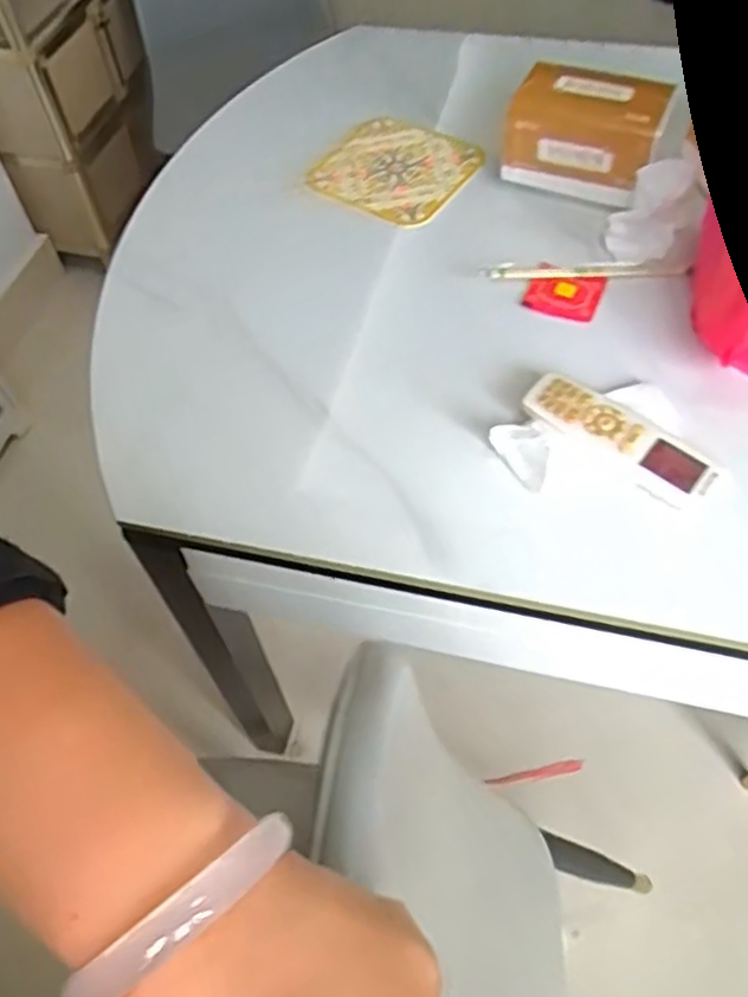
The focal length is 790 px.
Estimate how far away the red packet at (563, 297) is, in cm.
72.4
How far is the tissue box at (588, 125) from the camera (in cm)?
77.1
